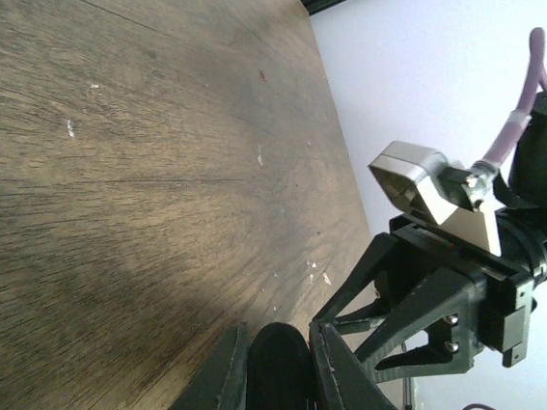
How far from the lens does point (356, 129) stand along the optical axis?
2.534ft

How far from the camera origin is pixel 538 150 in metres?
0.220

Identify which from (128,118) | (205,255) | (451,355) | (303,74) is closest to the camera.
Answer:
(128,118)

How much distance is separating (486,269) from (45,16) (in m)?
0.231

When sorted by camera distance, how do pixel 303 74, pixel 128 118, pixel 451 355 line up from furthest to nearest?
pixel 303 74, pixel 451 355, pixel 128 118

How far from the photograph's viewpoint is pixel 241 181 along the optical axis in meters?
0.236

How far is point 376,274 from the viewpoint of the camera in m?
0.239

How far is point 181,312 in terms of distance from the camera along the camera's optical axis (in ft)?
0.489

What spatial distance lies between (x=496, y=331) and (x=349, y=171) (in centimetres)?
51.3

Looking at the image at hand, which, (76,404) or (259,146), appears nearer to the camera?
(76,404)

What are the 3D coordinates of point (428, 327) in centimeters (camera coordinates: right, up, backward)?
(9.0, -7.1, -21.6)

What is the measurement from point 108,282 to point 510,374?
2.885 ft

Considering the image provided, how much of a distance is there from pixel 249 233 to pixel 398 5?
0.693m

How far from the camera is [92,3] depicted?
14.8 centimetres

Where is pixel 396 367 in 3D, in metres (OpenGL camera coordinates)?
(0.067, -0.089, -0.205)

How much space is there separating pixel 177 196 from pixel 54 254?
6.8 cm

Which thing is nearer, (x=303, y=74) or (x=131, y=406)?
(x=131, y=406)

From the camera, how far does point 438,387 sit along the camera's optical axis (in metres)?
0.795

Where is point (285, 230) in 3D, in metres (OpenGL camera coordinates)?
(0.009, -0.019, -0.289)

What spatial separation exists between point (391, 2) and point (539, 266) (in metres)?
0.665

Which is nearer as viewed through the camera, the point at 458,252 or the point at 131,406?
the point at 131,406

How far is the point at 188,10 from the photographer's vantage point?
0.758 ft

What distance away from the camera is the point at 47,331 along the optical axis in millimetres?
97
